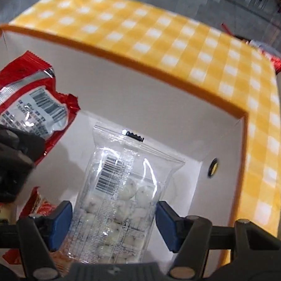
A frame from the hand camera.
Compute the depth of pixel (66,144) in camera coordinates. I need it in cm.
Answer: 28.4 centimeters.
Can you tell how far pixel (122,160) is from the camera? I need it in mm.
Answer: 148 millimeters.
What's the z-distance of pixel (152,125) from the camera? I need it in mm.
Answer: 282 millimeters.
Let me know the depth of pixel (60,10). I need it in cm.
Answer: 44.0 centimeters.
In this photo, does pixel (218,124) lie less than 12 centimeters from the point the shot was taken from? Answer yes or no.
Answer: No.
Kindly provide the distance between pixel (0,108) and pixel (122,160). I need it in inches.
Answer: 3.5 inches.
